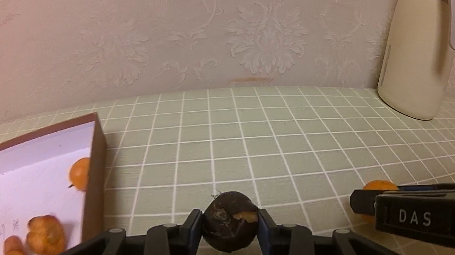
From where the picture was taken, the small dark brown round fruit @ (229, 225) is about 137 mm away.
The width across the small dark brown round fruit @ (229, 225) works out to 33 mm.
